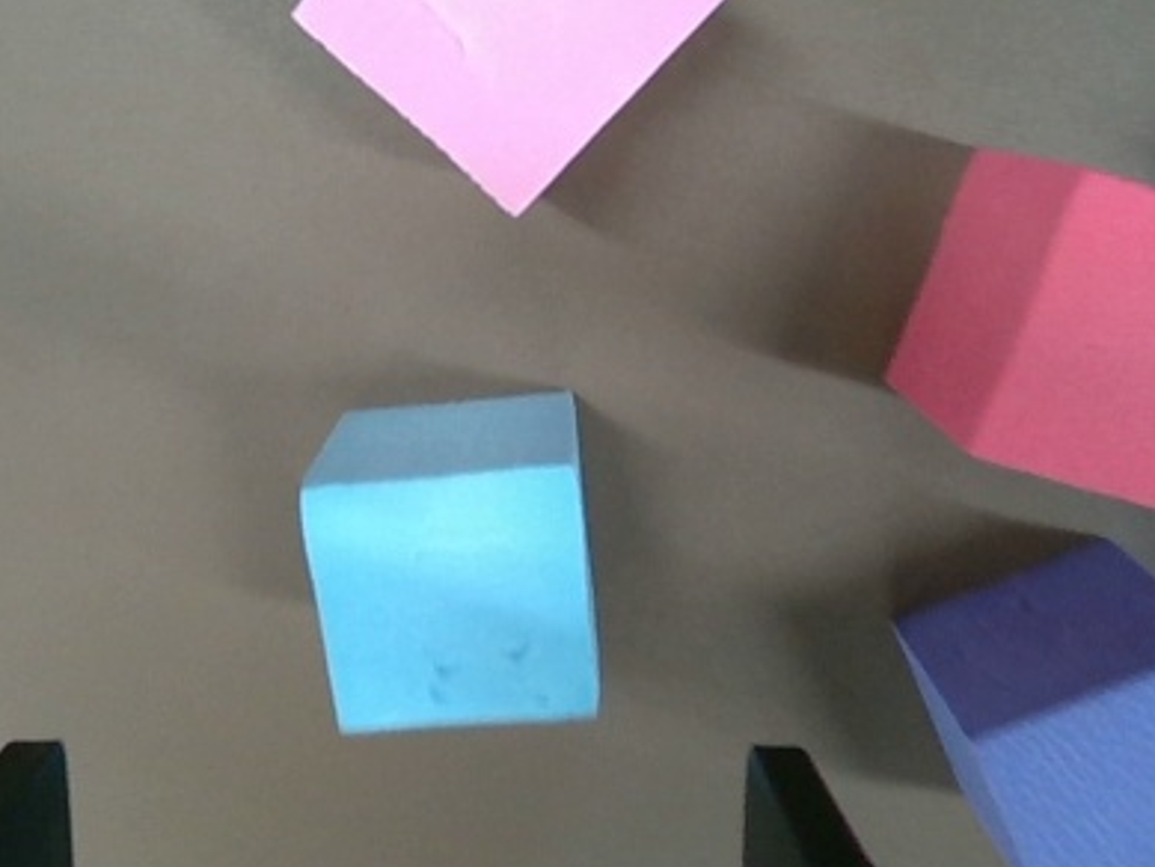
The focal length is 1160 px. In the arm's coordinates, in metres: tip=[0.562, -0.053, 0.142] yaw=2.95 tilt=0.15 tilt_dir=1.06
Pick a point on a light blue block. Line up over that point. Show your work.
Light blue block: pixel (446, 527)
Going straight down, the gripper lands at: (449, 569)
Error right in the picture ~ 0.000 m
Error up in the picture ~ 0.010 m
Picture right, in the arm's axes = (cos(yaw), sin(yaw)) = (cos(2.95), sin(2.95)) = (-0.982, 0.190)
Picture up, in the arm's axes = (-sin(yaw), cos(yaw)) = (-0.190, -0.982)
Move = error right * picture right + error up * picture up = 0.000 * (-0.982, 0.190) + 0.010 * (-0.190, -0.982) = (-0.002, -0.010) m
Target = tip + move = (0.562, -0.053) + (-0.002, -0.010) = (0.560, -0.063) m
Length of the move = sqrt((-0.002)**2 + (-0.010)**2) = 0.010 m
Lined up already (within 0.02 m)? 0.010 < 0.02, so yes
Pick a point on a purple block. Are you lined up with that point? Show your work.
Purple block: pixel (1100, 717)
Going straight down, the gripper lands at: (449, 569)
Error right in the picture ~ 0.142 m
Error up in the picture ~ -0.035 m
Picture right, in the arm's axes = (cos(yaw), sin(yaw)) = (cos(2.95), sin(2.95)) = (-0.982, 0.190)
Picture up, in the arm's axes = (-sin(yaw), cos(yaw)) = (-0.190, -0.982)
Move = error right * picture right + error up * picture up = 0.142 * (-0.982, 0.190) + (-0.035) * (-0.190, -0.982) = (-0.133, 0.061) m
Target = tip + move = (0.562, -0.053) + (-0.133, 0.061) = (0.429, 0.008) m
Length of the move = sqrt((-0.133)**2 + 0.061**2) = 0.146 m
Lined up (within 0.02 m)? 0.146 >= 0.02, so no
